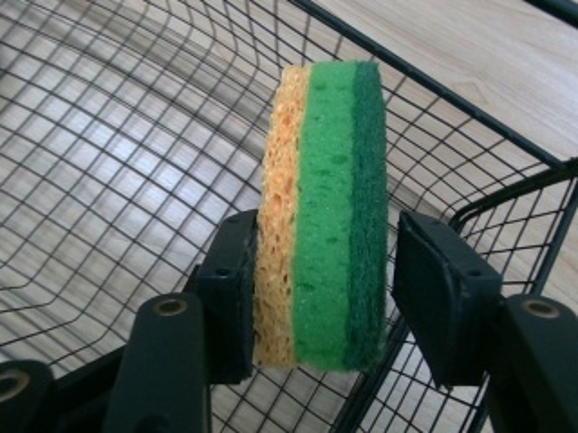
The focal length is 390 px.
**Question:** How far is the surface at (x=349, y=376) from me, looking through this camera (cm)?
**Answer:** The surface at (x=349, y=376) sits about 17.2 centimetres away.

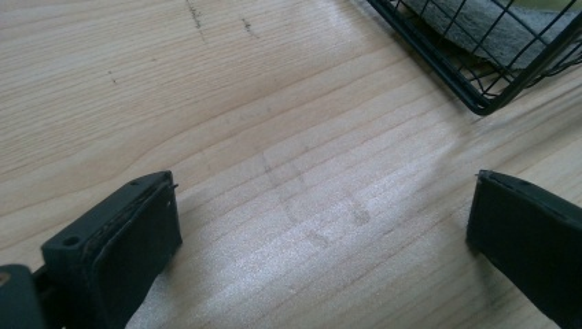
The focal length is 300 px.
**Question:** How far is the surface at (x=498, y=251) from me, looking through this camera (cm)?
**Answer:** The surface at (x=498, y=251) sits about 7.6 centimetres away.

